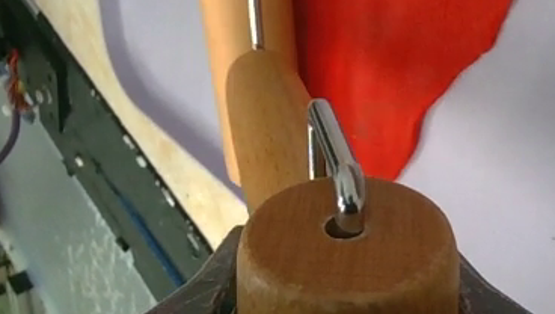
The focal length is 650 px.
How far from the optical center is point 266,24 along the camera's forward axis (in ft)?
0.69

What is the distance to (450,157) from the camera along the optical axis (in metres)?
0.20

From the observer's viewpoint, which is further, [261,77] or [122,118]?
[122,118]

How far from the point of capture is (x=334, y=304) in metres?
0.08

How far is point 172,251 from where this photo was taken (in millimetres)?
439

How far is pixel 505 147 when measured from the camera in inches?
7.10

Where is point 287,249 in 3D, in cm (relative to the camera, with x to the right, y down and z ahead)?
(0.2, 1.3, 9.2)

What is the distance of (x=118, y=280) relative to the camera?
21.98 inches

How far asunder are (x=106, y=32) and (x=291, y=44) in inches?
7.06

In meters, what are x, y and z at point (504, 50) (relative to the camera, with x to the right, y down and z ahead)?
(0.061, -0.029, 0.169)

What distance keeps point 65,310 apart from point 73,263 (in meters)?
0.14

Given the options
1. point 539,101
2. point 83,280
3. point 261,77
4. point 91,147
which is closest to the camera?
point 539,101

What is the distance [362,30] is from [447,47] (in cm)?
3.4

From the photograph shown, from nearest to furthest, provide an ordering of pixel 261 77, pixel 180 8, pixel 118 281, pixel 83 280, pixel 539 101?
pixel 539 101 → pixel 261 77 → pixel 180 8 → pixel 118 281 → pixel 83 280

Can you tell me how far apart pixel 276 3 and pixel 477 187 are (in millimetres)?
86

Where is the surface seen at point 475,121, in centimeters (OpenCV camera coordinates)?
(5.8, -1.0, 18.6)

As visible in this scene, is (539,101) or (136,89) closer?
(539,101)

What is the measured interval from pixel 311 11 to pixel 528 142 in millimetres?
92

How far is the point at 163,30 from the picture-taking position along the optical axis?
329 millimetres

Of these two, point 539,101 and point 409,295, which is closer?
point 409,295

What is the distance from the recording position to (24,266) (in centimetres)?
88.8

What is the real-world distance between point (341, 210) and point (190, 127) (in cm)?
25.3

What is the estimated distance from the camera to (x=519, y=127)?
0.569 ft
